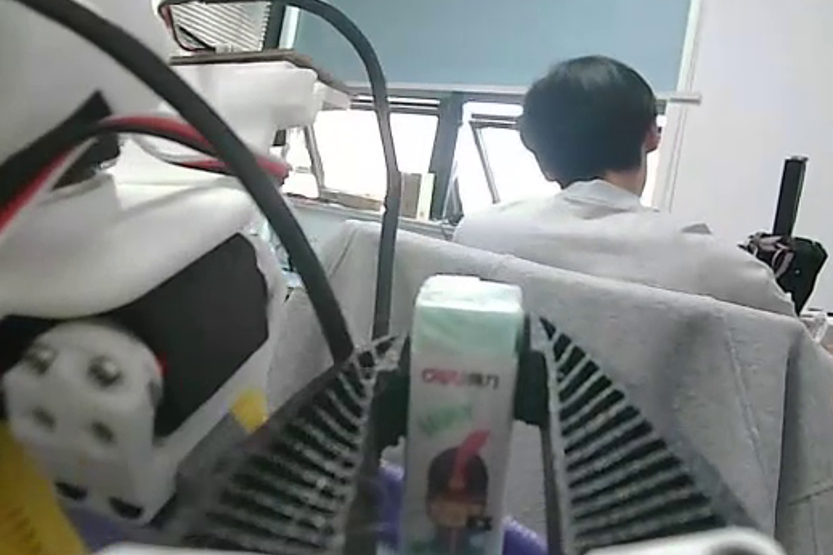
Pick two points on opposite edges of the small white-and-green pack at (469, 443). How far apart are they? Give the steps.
Actual span ≈ 1.8 cm
Opposite edges: (406, 440), (509, 446)
Span in the image = √((509 − 406)² + (446 − 440)²) = 103 px
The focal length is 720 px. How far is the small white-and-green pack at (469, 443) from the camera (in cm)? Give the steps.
Depth = focal length × actual span / span in the image = 720 × 1.8 / 103 = 12.6 cm
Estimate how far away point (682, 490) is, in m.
0.089
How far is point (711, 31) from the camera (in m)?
1.936
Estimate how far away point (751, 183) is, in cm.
181.8
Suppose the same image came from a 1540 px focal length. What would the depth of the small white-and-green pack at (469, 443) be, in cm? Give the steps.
Depth = focal length × actual span / span in the image = 1540 × 1.8 / 103 = 26.9 cm
